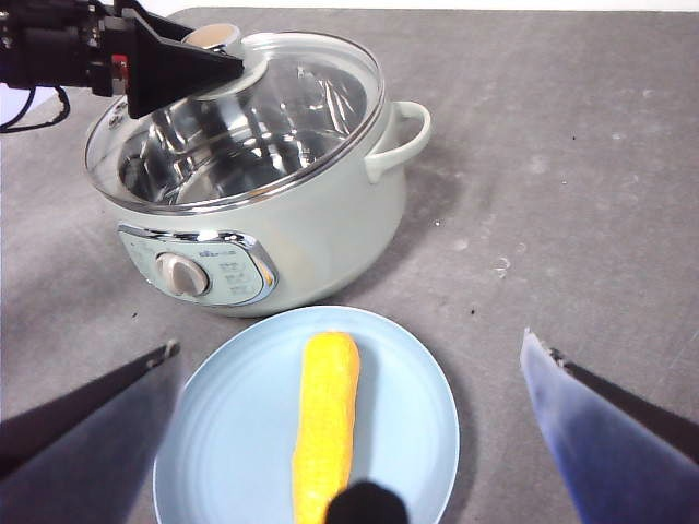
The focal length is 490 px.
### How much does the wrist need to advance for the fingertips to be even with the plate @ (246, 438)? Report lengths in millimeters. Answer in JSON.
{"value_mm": 164}

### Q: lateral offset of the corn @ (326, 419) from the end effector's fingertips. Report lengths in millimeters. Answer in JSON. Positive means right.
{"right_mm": -21}

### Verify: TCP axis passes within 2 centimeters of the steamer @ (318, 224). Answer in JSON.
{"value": false}

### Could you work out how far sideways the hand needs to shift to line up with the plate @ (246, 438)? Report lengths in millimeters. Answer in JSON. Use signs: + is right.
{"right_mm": -78}

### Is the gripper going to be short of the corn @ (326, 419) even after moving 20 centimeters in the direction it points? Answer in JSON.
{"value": false}

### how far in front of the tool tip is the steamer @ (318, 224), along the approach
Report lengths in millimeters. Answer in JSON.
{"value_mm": 216}

